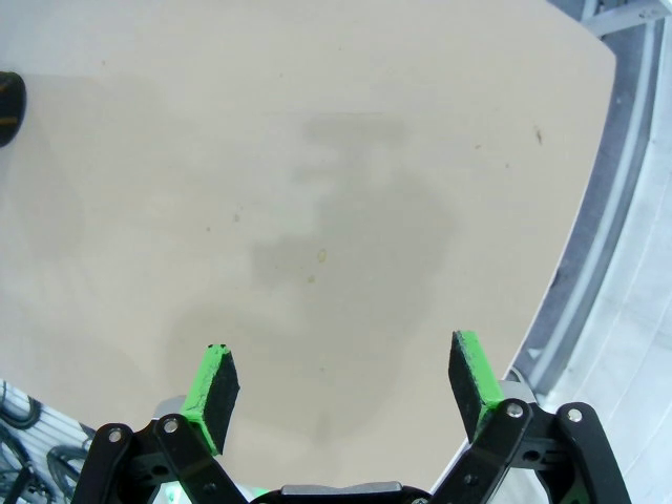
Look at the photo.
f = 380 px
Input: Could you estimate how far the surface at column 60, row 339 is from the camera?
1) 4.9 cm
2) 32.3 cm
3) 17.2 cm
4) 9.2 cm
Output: 2
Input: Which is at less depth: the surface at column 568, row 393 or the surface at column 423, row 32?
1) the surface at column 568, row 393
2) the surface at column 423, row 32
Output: 2
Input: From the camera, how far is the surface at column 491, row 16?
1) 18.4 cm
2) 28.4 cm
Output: 2
